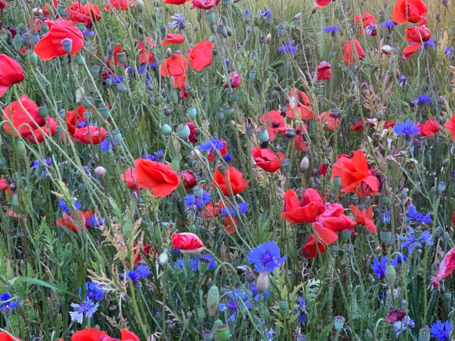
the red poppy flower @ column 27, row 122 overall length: 0.074 m
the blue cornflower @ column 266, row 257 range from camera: 0.900 m
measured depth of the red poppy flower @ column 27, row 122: 1.107 m
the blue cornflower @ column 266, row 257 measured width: 0.041 m
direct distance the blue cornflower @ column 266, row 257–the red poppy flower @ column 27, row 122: 0.400 m
